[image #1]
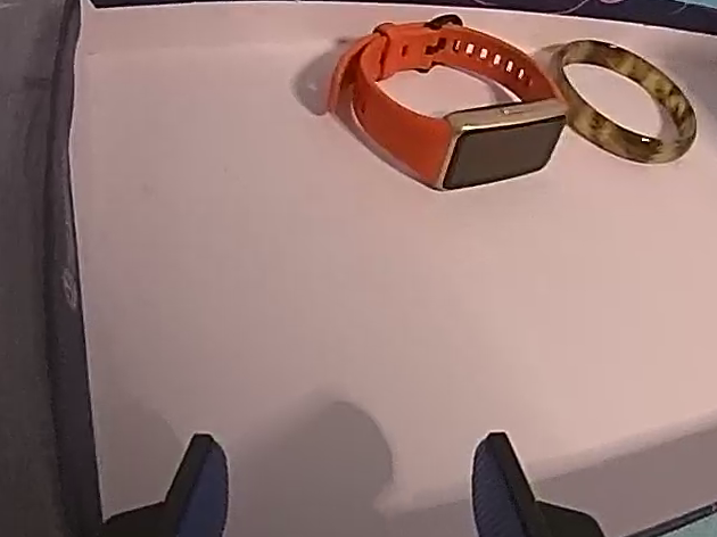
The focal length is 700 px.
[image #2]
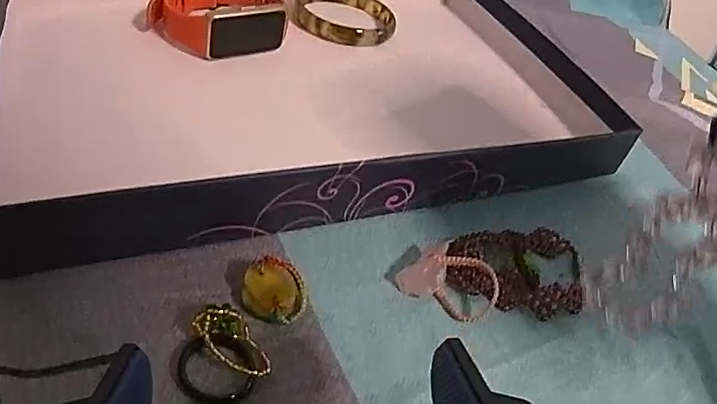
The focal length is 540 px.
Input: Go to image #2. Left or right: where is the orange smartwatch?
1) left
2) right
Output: 1) left
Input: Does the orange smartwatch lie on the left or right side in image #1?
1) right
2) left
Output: 1) right
